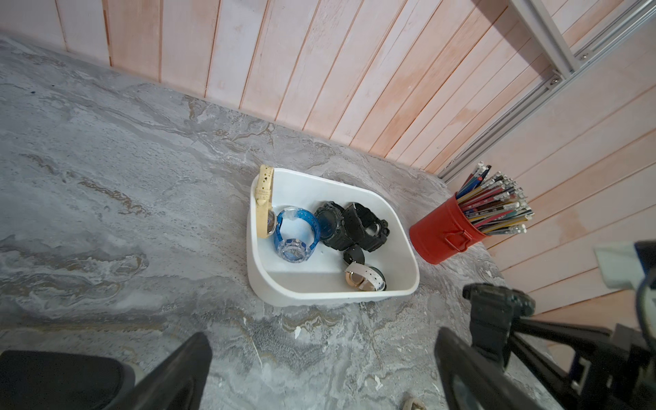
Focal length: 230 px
Input: Along the approach direction, how far is the tan-strapped watch seen at (x=265, y=217) past the fingertips? Give it in centimetres. Spell it out.
Output: Seventeen centimetres.
Input: From the jaws, how far left or right is the blue watch seen at (x=292, y=249)? Give it in centimetres. Spell it out.
Output: Four centimetres left.
Input: Operator check: the tan-strapped watch seen at (x=265, y=217) left or right of TCP?
Output: Left.
